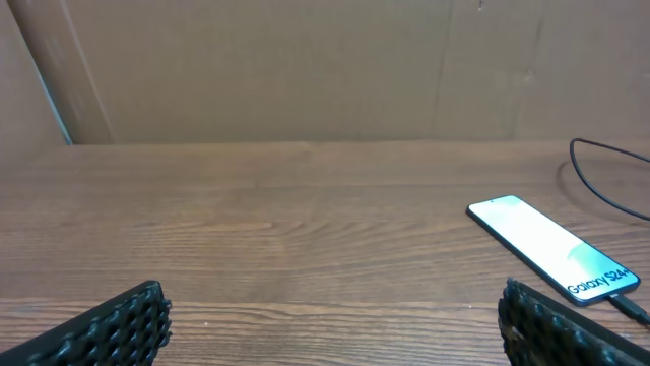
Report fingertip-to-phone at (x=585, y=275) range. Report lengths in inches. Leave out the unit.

13.0

